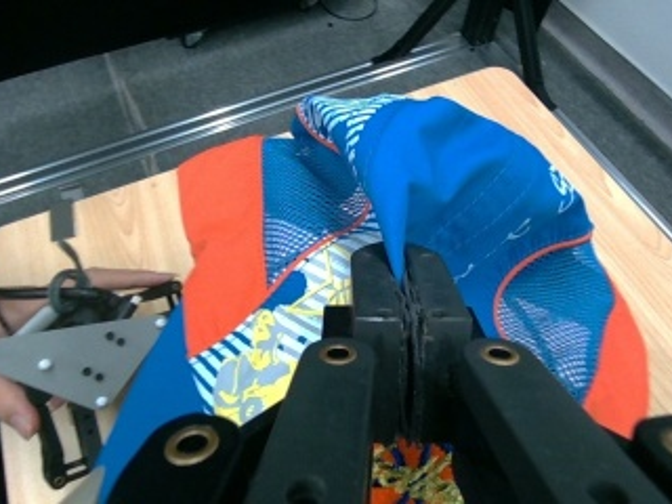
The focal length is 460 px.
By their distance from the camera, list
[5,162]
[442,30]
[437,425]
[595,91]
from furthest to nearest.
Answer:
[442,30] → [595,91] → [5,162] → [437,425]

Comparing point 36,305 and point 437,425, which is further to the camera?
point 36,305

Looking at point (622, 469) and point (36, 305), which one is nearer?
point (622, 469)

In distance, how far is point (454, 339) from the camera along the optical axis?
0.254 ft

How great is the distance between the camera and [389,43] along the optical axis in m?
1.541

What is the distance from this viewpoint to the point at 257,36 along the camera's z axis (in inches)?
61.01

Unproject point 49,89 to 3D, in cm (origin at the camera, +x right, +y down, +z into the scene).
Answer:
(-86.7, -49.4, 140.9)

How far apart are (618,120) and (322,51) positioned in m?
0.961

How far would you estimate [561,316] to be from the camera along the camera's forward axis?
0.464 feet

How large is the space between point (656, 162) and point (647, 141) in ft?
0.262

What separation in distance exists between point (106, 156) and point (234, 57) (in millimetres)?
525

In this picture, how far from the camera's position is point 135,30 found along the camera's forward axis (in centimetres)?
138.4

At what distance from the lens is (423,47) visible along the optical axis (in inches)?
59.29

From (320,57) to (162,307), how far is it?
131.3cm

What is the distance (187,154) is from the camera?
128.7 cm

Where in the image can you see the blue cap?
(467, 179)

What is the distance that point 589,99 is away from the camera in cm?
139.9

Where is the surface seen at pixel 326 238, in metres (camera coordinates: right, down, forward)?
(-0.003, -0.004, 0.145)
